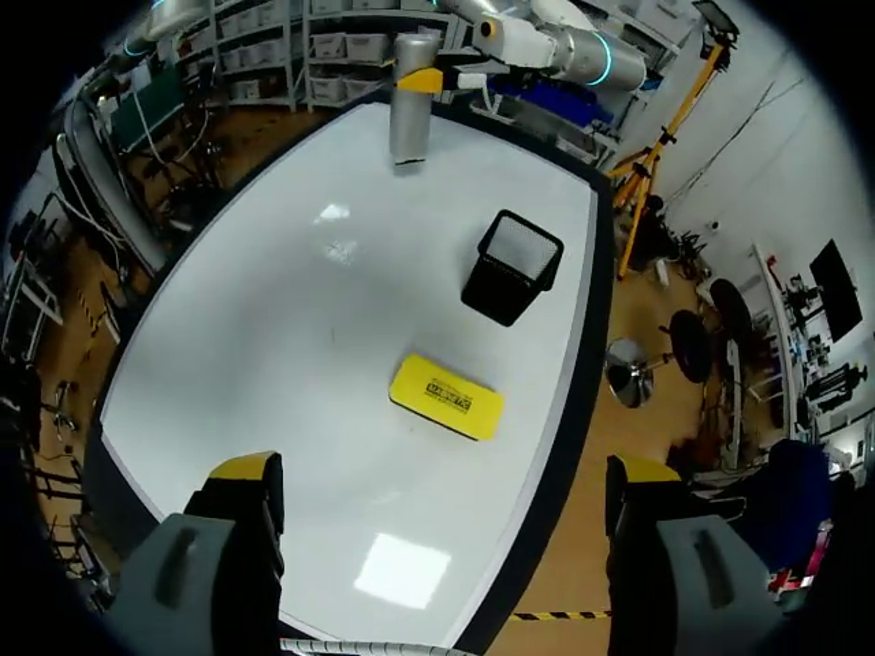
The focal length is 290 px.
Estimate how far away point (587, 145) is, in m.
1.40
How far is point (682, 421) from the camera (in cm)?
124.4
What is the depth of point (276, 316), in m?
0.30
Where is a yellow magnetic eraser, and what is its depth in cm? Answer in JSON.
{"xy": [429, 390], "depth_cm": 27.2}
